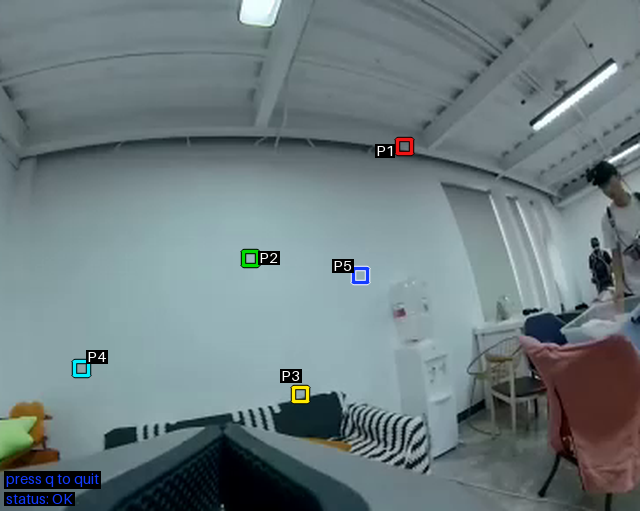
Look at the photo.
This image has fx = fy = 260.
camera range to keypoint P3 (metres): 1.58
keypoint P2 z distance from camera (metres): 1.76
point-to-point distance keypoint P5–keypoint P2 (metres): 0.86
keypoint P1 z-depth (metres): 2.75
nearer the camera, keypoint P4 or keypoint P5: keypoint P4
